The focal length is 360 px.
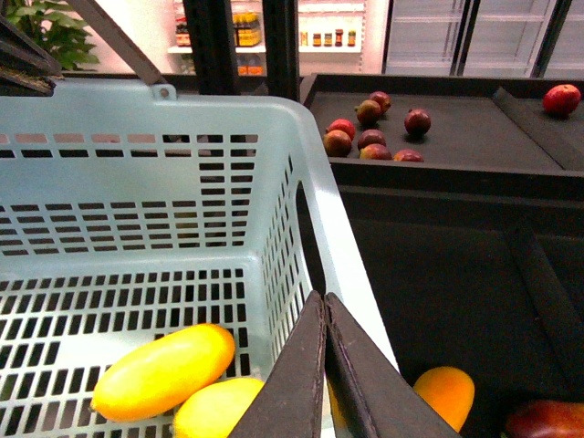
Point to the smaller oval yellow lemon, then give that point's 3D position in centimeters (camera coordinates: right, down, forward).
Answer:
[220, 409], at (-5.5, 14.3, 27.8)

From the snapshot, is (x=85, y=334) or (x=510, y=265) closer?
(x=85, y=334)

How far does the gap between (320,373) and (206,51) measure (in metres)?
0.753

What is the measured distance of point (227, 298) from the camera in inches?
15.66

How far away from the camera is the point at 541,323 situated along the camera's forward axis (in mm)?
572

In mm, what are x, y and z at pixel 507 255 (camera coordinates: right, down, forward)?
(421, 64, 704)

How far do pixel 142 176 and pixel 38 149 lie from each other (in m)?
0.084

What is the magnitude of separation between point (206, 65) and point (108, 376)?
0.619 m

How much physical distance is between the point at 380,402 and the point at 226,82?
779mm

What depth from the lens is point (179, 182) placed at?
34.8cm

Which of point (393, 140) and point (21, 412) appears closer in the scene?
point (21, 412)

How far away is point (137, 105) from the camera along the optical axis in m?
0.297

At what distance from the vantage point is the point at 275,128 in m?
0.322

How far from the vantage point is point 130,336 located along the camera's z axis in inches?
13.80

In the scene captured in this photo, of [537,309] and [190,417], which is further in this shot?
[537,309]

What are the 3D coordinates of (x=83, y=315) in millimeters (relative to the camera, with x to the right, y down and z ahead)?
(-208, 92, 359)

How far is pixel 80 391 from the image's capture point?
31.2 cm

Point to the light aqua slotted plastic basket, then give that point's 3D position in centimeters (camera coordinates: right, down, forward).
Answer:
(138,113), at (-12.8, -9.1, 30.1)

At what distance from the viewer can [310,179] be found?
0.816 ft

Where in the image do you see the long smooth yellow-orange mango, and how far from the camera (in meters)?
(165, 370), 0.288 meters
